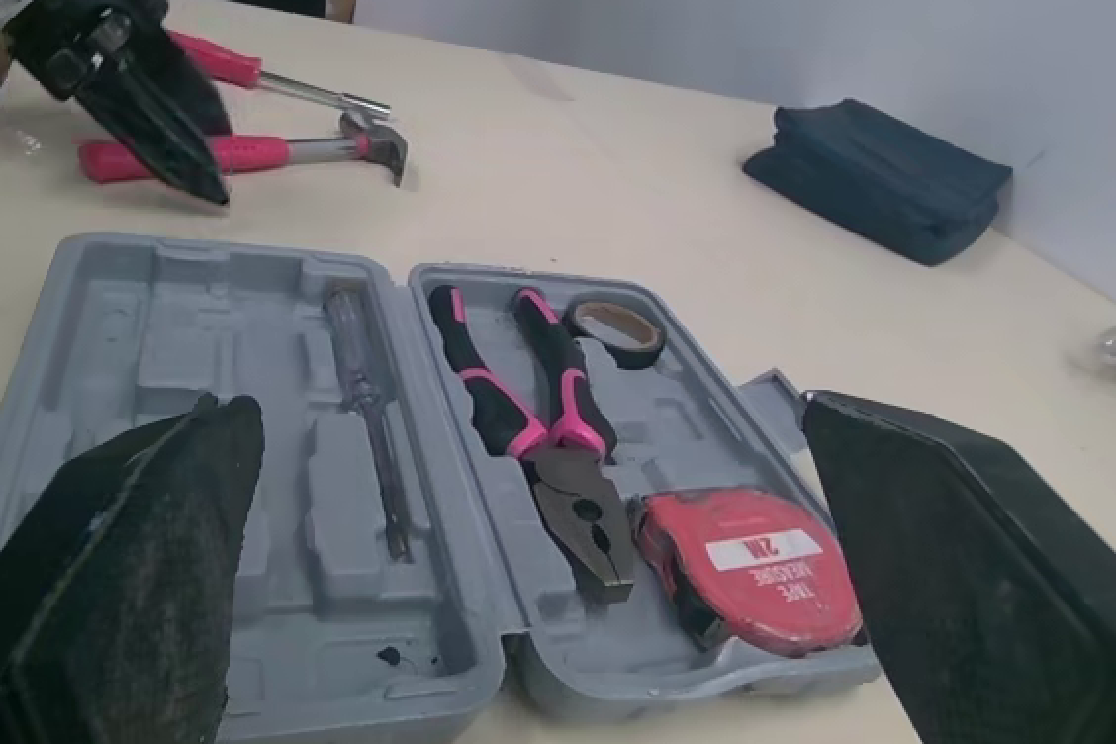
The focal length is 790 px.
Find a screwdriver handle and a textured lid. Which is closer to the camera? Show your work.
Screwdriver handle: at (511, 432), depth ≈ 25.7 cm
Textured lid: at (762, 560), depth ≈ 22.9 cm
Compare the depths: 22.9 < 25.7
Closer to the camera: textured lid
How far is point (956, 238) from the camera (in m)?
0.59
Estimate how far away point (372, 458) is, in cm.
23.7
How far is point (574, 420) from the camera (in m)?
0.27
